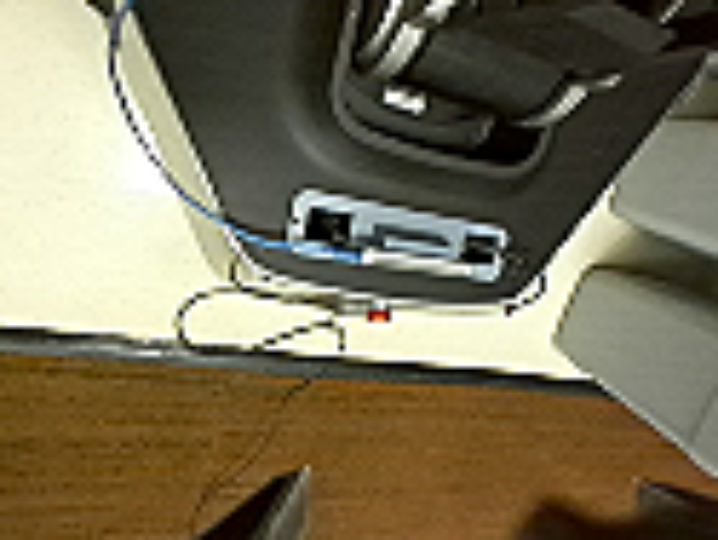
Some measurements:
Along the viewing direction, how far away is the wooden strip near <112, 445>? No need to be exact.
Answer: Roughly 82 cm from the viewpoint.
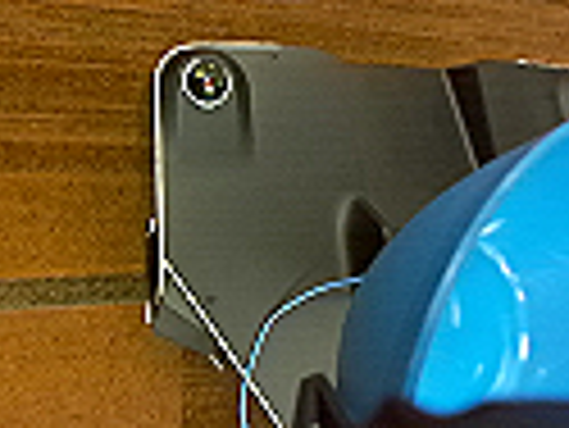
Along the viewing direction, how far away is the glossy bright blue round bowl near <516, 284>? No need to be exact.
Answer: Roughly 18 cm from the viewpoint.
